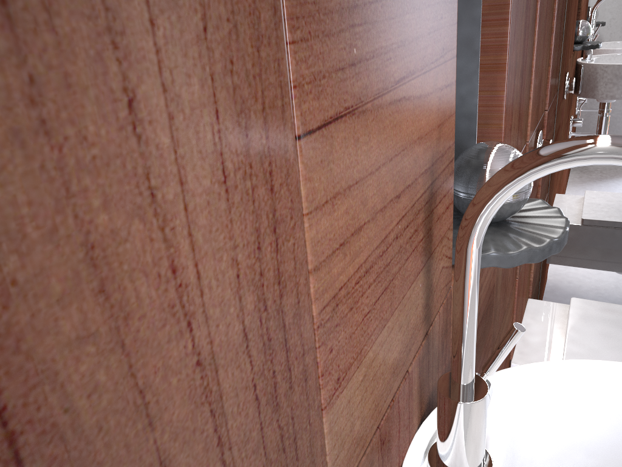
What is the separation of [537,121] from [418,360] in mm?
916

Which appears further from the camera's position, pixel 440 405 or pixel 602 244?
pixel 602 244

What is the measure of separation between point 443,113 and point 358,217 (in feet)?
0.66

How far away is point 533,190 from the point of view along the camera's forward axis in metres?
1.31

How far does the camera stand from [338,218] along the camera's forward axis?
301 millimetres

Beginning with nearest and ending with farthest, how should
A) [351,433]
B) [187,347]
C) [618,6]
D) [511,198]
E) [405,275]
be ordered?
[187,347] < [351,433] < [405,275] < [511,198] < [618,6]

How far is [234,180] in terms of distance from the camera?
21 cm

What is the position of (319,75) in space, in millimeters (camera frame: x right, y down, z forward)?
(4, -77, 261)

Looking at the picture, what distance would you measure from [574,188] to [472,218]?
4.87ft

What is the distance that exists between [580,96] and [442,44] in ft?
4.37

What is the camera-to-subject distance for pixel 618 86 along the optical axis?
1522 mm

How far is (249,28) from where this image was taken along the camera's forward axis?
206 mm

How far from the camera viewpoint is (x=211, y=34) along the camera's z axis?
0.61ft

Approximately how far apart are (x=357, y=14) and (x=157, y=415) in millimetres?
225

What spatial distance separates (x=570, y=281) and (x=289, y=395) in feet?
5.79

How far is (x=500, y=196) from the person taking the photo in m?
0.37

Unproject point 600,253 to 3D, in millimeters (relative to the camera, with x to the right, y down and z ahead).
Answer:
(924, 63, 1719)

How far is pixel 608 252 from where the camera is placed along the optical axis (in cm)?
171

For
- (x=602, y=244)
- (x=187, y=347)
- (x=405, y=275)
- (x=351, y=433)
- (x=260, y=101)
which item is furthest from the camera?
(x=602, y=244)

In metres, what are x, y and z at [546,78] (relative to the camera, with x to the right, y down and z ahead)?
(0.57, -0.37, 1.30)

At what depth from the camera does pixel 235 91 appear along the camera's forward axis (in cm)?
20

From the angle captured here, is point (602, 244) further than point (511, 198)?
Yes

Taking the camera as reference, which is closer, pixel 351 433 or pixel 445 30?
pixel 351 433
